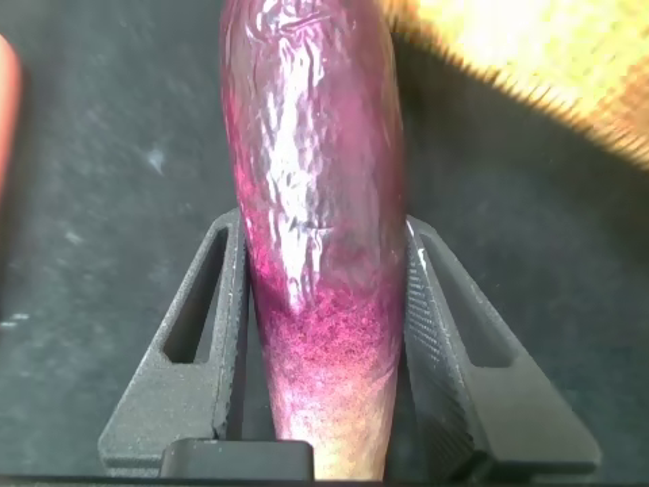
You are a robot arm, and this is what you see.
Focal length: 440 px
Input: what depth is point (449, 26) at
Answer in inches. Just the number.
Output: 4.9
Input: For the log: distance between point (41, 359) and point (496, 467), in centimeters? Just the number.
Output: 13.3
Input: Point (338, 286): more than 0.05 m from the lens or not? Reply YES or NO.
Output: YES
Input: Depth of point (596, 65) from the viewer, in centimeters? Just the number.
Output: 11.2
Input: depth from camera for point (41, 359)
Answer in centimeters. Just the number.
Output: 13.2
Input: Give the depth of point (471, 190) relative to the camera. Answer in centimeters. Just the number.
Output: 13.3
